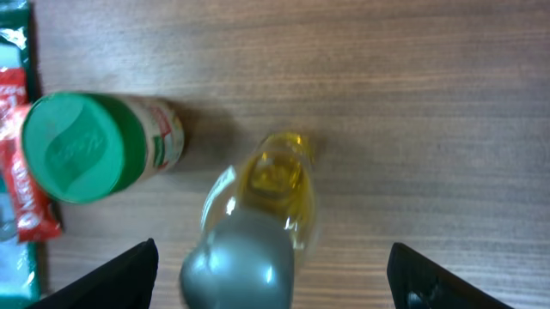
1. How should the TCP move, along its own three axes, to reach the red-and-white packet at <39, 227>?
0.214 meters left, 0.096 meters down, 0.128 meters forward.
